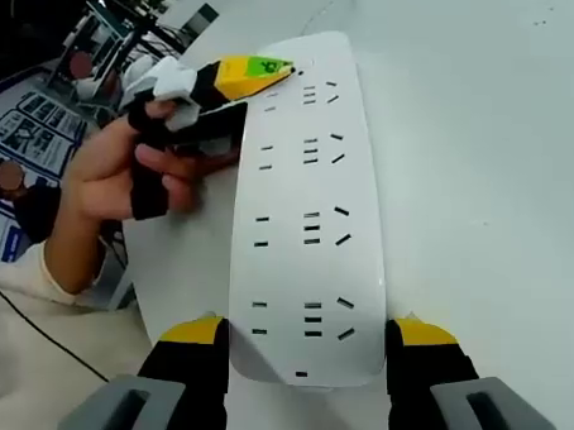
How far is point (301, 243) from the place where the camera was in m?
0.12

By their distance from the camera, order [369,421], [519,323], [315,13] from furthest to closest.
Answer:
[315,13] > [369,421] > [519,323]

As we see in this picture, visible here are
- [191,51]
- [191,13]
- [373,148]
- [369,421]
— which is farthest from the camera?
[191,13]

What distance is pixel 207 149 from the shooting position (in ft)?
0.74

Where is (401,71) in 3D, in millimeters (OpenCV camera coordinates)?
(83, -106, 163)

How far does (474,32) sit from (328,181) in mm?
178

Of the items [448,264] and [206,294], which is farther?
[206,294]

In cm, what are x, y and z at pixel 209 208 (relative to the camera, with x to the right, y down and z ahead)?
(-7.1, -0.6, 23.6)

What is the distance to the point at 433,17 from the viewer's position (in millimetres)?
159

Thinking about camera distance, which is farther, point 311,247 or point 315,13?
point 315,13

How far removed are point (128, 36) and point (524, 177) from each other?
1.13 meters

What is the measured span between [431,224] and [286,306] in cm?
8.4

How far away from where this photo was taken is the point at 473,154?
0.12 meters

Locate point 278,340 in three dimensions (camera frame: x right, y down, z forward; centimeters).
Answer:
(-0.4, 5.4, 10.5)

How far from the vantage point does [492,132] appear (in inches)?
4.49

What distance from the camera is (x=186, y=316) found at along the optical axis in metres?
0.21

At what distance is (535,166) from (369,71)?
14.1 centimetres

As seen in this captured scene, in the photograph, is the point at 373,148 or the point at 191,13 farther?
the point at 191,13

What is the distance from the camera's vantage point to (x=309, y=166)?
13.1 cm

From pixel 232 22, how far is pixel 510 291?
0.57 metres

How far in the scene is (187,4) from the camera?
1.48 metres

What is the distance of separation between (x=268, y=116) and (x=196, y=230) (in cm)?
13.4

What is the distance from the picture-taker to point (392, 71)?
0.17 metres
